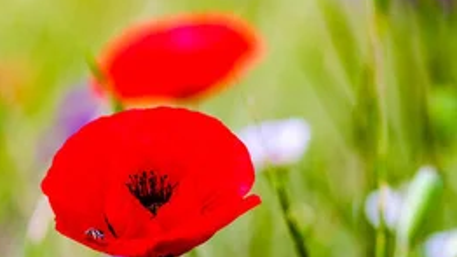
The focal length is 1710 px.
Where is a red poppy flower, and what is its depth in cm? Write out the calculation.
Location: (149, 182)
Opposite edges: (46, 194), (252, 170)
Apparent span = sqrt((252 - 46)**2 + (194 - 170)**2) = 207 px
Actual span ~ 5.8 cm
Depth = focal length * actual span / apparent span = 1710 * 5.8 / 207 = 47.9 cm
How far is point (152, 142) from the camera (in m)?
0.482
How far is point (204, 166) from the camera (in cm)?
48.0
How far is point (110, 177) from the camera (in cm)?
47.8
